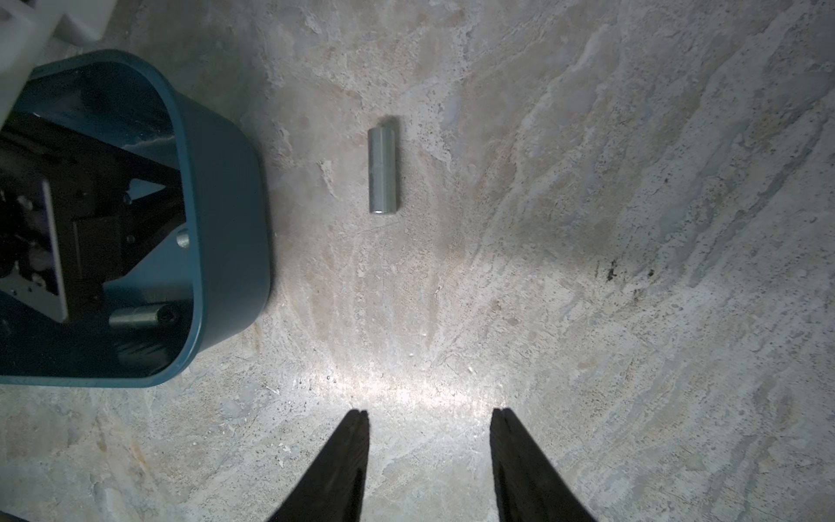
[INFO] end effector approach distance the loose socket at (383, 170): 11.2 centimetres
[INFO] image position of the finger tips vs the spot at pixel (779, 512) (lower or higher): higher
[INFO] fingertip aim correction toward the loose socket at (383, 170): left 2.5 centimetres, then up 5.4 centimetres
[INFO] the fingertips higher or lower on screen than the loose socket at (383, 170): lower
